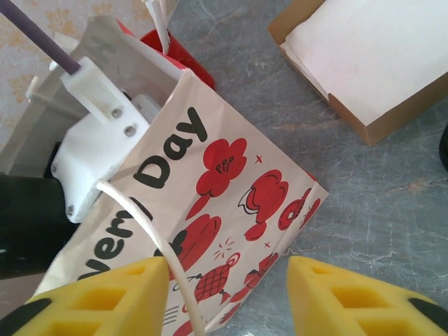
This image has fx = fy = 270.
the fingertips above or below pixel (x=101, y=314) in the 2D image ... Above
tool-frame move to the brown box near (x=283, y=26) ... Right by 80 mm / up by 82 mm / forward by 363 mm
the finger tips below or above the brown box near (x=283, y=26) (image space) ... Below
